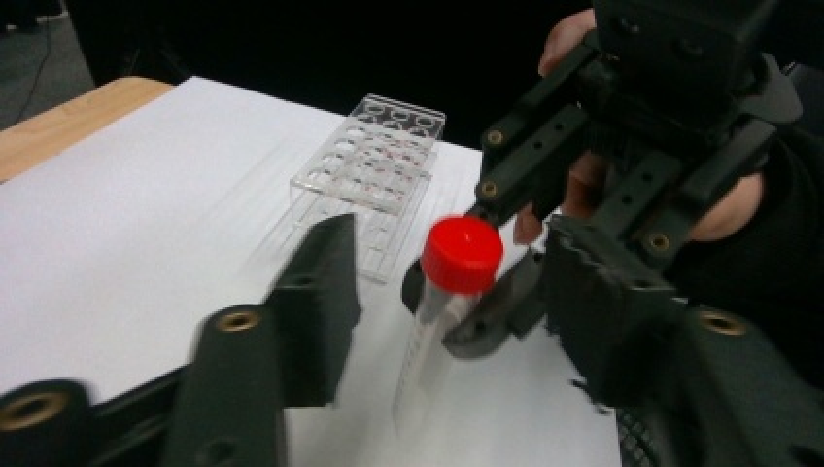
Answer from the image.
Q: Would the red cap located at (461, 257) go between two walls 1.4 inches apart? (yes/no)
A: Yes
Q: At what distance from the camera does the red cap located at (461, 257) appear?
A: 110 millimetres
